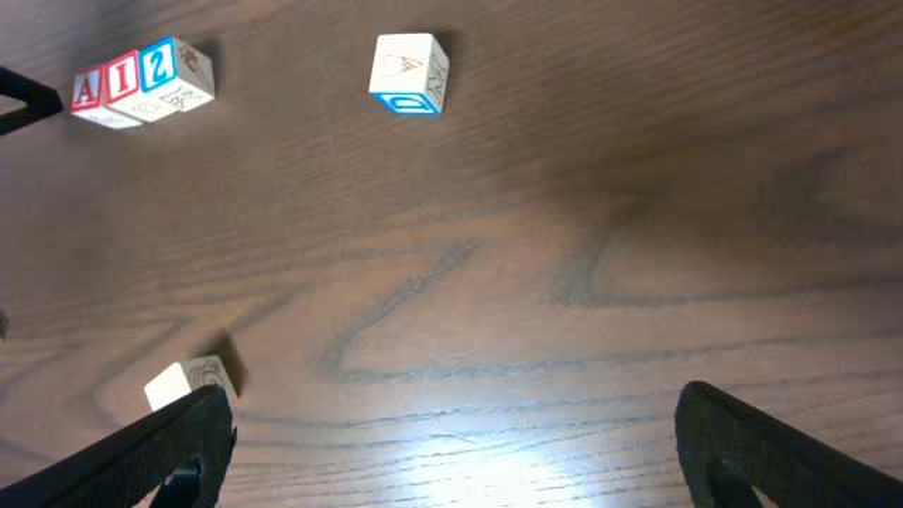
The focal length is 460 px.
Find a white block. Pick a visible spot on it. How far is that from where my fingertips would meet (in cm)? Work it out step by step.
Where the fingertips would meet: pixel (446, 420), depth ≈ 9.5 cm
White block: pixel (409, 76), depth ≈ 22.3 cm
Forward = object depth − fingertip depth = 22.3 − 9.5 = 12.8 cm
Right of the fingertips ≈ -1.8 cm
Down from the fingertips ≈ -12.0 cm
Total distance = √(forward² + right² + down²) = √(12.8² + (-1.8)² + (-12.0)²) = 17.6 cm
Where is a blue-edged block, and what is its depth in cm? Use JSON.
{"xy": [405, 103], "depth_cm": 23.7}
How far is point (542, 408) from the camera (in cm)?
21.6
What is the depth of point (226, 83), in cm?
29.6
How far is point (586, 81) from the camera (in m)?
0.223
